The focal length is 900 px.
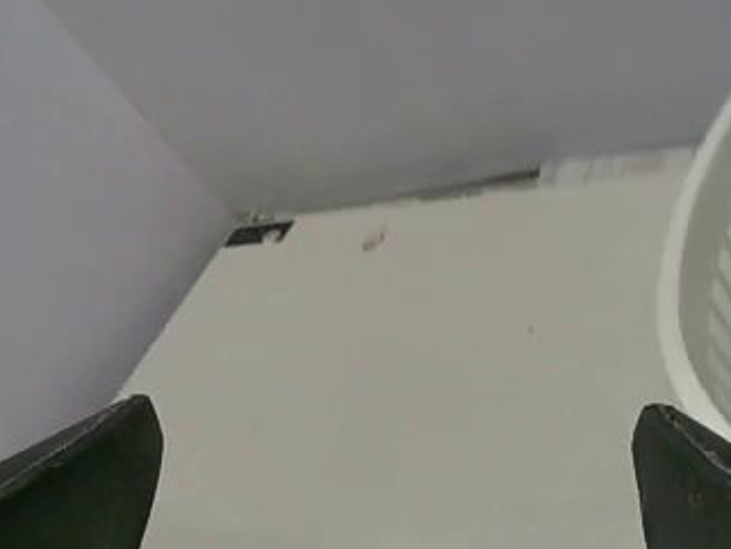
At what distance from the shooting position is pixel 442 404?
68.4 centimetres

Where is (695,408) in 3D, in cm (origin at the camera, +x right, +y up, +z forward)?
(13.5, -5.5, 35.4)

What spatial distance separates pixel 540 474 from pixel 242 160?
609mm

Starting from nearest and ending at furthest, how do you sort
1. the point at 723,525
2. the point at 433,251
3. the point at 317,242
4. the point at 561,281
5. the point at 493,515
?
the point at 723,525
the point at 493,515
the point at 561,281
the point at 433,251
the point at 317,242

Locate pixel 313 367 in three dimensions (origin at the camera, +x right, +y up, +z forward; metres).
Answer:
(-0.047, -0.086, 0.818)

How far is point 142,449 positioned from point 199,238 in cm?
99.9

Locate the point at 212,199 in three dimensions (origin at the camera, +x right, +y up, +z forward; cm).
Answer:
(-18.9, 9.3, 114.1)

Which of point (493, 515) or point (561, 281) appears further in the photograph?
point (561, 281)

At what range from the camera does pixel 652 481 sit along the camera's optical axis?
0.439 ft

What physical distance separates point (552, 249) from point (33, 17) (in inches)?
24.30

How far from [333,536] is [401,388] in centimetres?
13.5

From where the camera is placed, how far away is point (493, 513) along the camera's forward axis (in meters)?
0.582

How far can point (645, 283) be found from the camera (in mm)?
650

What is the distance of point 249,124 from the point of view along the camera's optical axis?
3.306ft

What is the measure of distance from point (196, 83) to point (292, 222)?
0.185m

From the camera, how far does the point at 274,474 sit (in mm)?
741

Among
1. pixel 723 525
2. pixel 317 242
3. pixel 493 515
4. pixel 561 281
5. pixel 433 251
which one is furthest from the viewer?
pixel 317 242

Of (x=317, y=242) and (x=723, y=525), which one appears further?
(x=317, y=242)

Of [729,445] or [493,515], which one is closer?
[729,445]

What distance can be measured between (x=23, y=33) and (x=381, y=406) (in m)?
0.578

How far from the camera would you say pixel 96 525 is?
0.401 feet

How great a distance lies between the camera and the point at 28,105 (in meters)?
0.980

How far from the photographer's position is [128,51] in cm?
99.9
